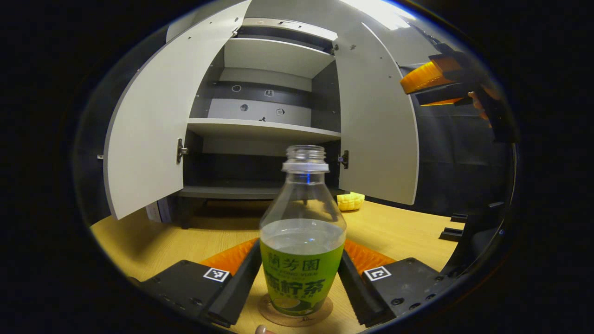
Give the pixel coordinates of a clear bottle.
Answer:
(303,260)

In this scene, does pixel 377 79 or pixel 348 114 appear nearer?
pixel 377 79

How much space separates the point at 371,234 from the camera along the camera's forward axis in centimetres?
37.9

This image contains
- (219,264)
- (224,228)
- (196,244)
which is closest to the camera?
(219,264)

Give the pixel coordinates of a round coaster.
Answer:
(320,313)

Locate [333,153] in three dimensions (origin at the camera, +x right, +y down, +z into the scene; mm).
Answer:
(136, -63, 520)

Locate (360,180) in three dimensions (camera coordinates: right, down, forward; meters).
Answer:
(0.182, 0.036, 0.392)

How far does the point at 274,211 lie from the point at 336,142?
0.46m

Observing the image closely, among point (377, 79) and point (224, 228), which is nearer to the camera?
point (377, 79)

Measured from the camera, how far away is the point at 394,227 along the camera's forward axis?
399 millimetres

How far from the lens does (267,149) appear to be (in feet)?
2.04

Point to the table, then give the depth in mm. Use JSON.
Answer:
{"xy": [399, 231], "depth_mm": 362}

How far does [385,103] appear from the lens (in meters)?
0.29

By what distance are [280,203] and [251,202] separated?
627mm

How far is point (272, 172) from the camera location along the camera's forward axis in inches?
25.13

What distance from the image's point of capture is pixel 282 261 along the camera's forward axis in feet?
0.26

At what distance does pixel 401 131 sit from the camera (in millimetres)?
262

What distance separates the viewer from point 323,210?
92mm

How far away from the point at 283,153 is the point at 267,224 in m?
0.57

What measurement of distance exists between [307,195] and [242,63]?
0.81 meters
